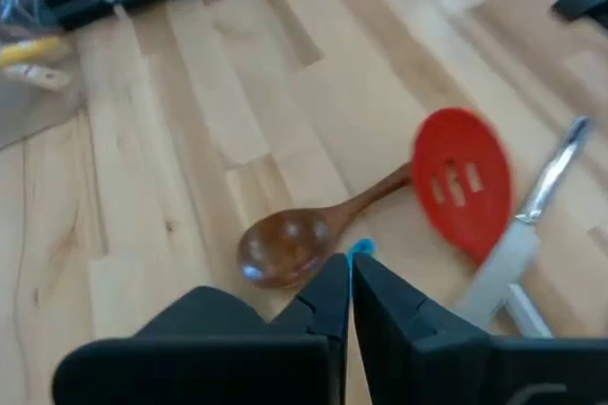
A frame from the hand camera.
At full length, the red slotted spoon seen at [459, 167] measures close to 9.8 cm.
